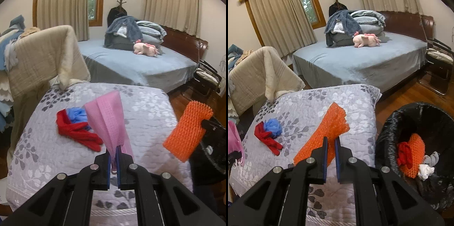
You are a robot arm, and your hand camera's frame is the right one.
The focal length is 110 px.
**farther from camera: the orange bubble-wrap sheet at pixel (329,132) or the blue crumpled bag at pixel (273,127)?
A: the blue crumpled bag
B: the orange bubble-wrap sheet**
A

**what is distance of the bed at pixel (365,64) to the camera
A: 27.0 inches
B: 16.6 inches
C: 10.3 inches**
A

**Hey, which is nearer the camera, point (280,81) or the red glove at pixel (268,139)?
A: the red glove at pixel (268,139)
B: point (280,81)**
A

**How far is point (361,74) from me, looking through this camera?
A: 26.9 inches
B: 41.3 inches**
A

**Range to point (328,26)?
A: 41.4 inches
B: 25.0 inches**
A

